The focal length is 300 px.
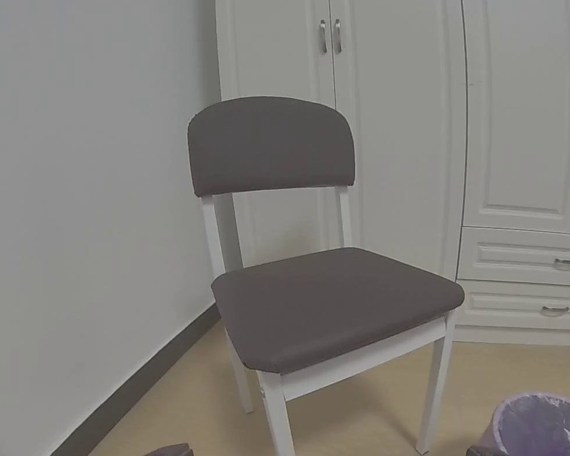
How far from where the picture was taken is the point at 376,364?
397mm

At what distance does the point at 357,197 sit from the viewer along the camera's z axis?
3.212 ft

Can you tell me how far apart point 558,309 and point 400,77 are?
956mm

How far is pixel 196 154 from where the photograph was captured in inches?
24.25

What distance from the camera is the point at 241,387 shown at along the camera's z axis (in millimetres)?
737

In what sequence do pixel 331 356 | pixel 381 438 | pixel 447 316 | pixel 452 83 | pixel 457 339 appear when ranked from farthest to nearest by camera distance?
pixel 457 339
pixel 452 83
pixel 381 438
pixel 447 316
pixel 331 356

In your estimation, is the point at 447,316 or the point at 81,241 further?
the point at 81,241

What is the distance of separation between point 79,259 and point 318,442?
799mm

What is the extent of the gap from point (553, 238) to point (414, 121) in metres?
0.590

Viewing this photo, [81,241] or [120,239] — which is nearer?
[81,241]

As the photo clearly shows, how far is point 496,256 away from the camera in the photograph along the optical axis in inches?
33.07

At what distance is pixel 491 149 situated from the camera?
0.799 meters

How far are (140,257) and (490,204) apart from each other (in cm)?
114.1

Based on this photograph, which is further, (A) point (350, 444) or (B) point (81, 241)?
(B) point (81, 241)

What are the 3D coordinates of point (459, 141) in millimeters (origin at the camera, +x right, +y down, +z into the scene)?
(515, -287, 830)

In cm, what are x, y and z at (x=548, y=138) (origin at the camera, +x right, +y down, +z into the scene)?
(78.1, -32.7, 72.3)

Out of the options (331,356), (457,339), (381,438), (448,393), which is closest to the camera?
(331,356)

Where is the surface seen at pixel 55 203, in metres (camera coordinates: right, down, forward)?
(-0.588, -0.092, 0.693)

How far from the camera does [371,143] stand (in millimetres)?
928

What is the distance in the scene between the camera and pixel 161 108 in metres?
1.079

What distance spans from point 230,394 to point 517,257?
3.417ft

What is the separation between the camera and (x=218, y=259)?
0.659 meters

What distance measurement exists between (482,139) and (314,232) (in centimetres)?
62.1
